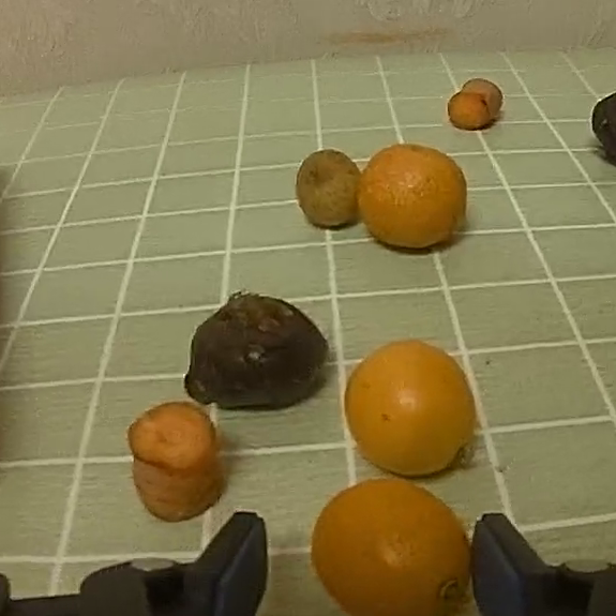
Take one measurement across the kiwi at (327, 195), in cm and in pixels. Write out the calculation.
Physical size ~ 3.0 cm
Opposite edges: (327, 149), (327, 227)
Size in the image = 227 - 149 = 78 px
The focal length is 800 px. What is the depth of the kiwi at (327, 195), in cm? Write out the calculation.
Distance = focal length * physical size / size in the image = 800 * 3.0 / 78 = 30.8 cm
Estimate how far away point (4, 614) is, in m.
0.087
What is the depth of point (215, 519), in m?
0.197
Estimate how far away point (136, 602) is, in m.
0.090
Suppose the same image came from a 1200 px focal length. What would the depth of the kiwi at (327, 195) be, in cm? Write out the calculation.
Distance = focal length * physical size / size in the image = 1200 * 3.0 / 78 = 46.2 cm
